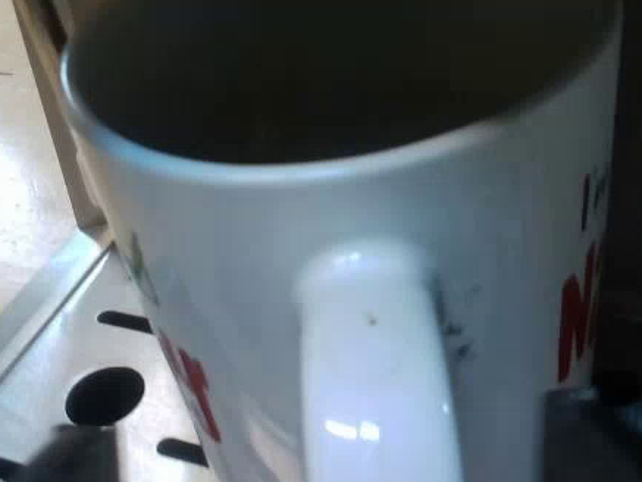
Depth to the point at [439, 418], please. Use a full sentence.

In camera coordinates, the point at [439, 418] has a depth of 9.4cm.

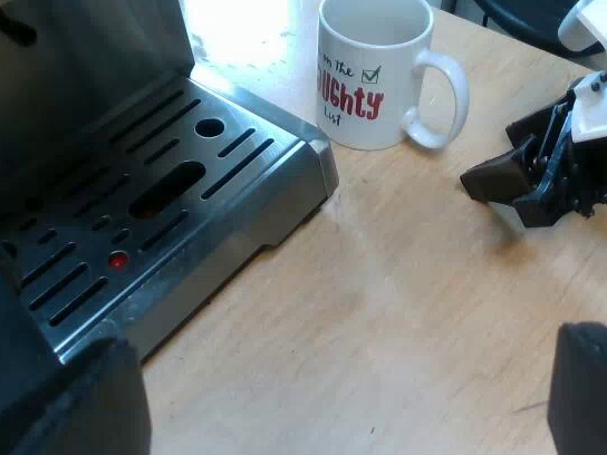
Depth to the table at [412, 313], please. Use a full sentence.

In camera coordinates, the table at [412, 313] has a depth of 41.5cm.

